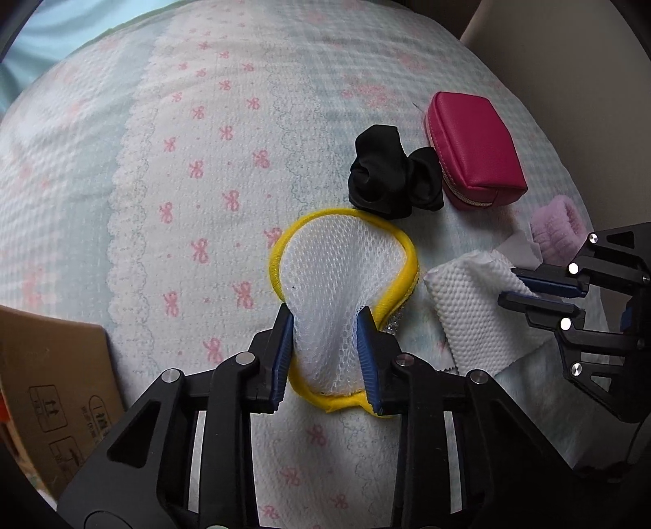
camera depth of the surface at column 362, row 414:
12.6 centimeters.
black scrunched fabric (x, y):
column 391, row 179
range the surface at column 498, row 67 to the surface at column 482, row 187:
57.8 centimeters.
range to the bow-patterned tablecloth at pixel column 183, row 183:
15.2 centimeters.
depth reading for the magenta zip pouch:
15.0 centimeters.
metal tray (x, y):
Not in this picture.
